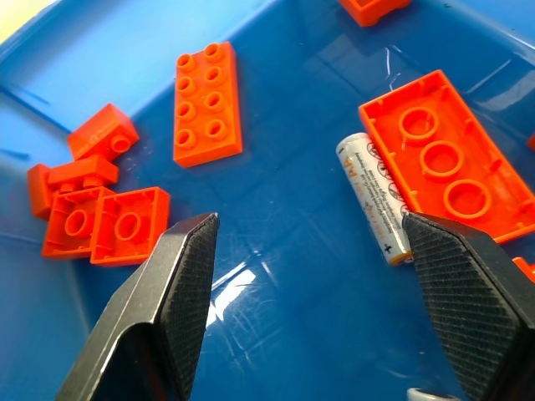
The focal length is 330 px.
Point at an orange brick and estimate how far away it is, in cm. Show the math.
Pixel: (206, 104)
Opposite edges: (175, 106), (238, 102)
Apparent span = √((238 - 175)² + (106 - 102)²) = 63 px
Real span ≈ 3.2 cm
Depth = focal length × real span / apparent span = 330 × 3.2 / 63 = 16.8 cm
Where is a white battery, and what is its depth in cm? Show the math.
Pixel: (381, 202)
Opposite edges: (350, 135), (409, 260)
Apparent span = √((409 - 350)² + (260 - 135)²) = 138 px
Real span ≈ 5.1 cm
Depth = focal length × real span / apparent span = 330 × 5.1 / 138 = 12.2 cm
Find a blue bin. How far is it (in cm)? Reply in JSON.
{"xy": [313, 321], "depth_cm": 12.0}
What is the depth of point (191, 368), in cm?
7.0
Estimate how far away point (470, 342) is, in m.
0.070
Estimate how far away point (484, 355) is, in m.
0.065
